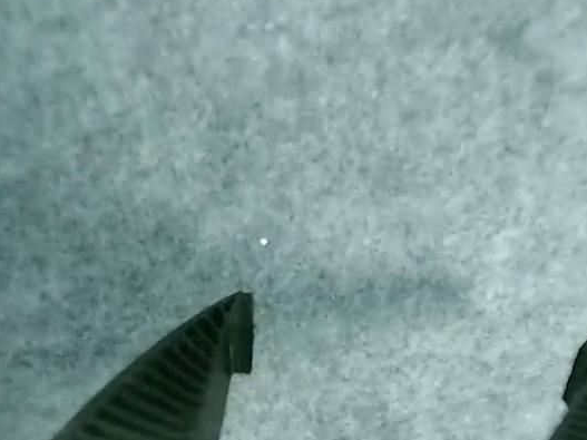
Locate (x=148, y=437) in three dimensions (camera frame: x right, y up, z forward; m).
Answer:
(-0.023, -0.035, 0.082)

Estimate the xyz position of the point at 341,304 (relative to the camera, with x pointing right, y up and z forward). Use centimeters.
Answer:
(1.3, -2.3, 13.7)

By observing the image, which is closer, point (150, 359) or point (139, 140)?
point (150, 359)

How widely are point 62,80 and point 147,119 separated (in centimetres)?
2.2

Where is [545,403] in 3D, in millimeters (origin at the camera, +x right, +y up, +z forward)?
(72, -53, 144)

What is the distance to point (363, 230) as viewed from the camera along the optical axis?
134mm

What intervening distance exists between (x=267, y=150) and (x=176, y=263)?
0.127ft

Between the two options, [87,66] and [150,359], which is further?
[87,66]

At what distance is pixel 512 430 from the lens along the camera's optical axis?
0.475 feet

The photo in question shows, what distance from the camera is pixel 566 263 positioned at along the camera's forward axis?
0.138 m

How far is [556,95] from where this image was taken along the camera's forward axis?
131 millimetres

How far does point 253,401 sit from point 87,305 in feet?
0.171

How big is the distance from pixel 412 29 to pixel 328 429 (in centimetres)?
11.0

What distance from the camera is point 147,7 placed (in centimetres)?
12.3

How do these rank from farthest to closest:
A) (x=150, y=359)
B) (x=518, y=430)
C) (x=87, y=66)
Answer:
(x=518, y=430), (x=87, y=66), (x=150, y=359)

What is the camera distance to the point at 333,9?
12.5 centimetres

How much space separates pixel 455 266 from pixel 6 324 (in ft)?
0.398

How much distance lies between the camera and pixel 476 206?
13.5 cm

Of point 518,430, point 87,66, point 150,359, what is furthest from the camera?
point 518,430

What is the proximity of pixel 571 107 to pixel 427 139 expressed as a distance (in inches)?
1.53

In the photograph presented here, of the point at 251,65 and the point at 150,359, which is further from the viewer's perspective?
the point at 251,65

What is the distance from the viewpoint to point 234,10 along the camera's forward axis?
0.124 metres

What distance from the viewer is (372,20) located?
12.6 cm
